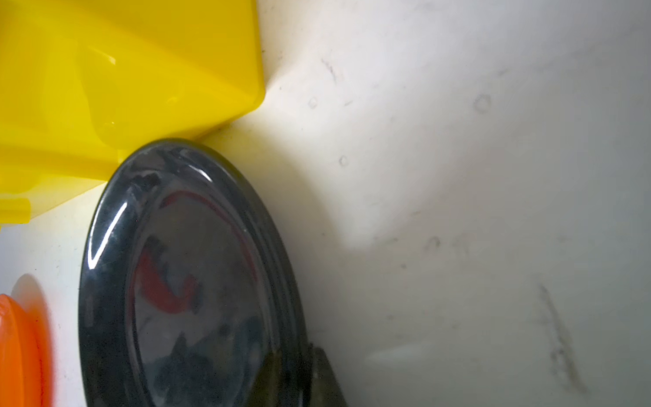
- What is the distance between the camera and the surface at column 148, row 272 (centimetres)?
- Somewhere near 13.9 centimetres.
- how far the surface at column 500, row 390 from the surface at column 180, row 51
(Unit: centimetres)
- 11.1 centimetres or so.
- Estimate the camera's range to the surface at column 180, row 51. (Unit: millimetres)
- Around 73 millimetres.
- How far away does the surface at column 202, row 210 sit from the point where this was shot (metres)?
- Roughly 0.118 metres.
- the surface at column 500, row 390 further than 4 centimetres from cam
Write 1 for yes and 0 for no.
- 1
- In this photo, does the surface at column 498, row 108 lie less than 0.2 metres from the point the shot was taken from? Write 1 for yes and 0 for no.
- 1
